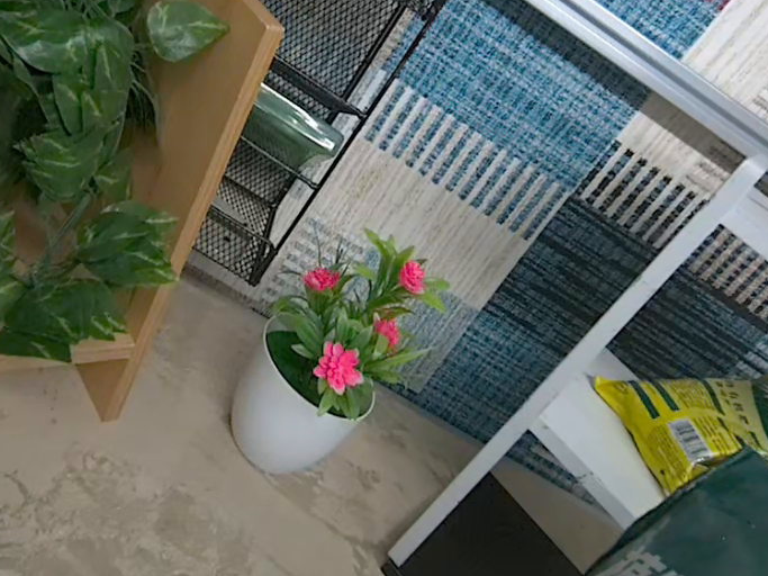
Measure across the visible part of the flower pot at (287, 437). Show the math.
True size ≈ 8.2 cm
Opposite edges: (239, 383), (323, 458)
Apparent size = sqrt((323 - 239)^2 + (458 - 383)^2) = 113 px
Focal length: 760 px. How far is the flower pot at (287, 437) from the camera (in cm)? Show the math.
Depth = focal length * true size / apparent size = 760 * 8.2 / 113 = 55.2 cm
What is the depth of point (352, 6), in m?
0.65
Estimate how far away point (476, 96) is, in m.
0.68
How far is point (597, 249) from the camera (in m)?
0.72
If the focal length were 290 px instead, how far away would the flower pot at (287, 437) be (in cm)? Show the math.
Depth = focal length * true size / apparent size = 290 * 8.2 / 113 = 21.0 cm
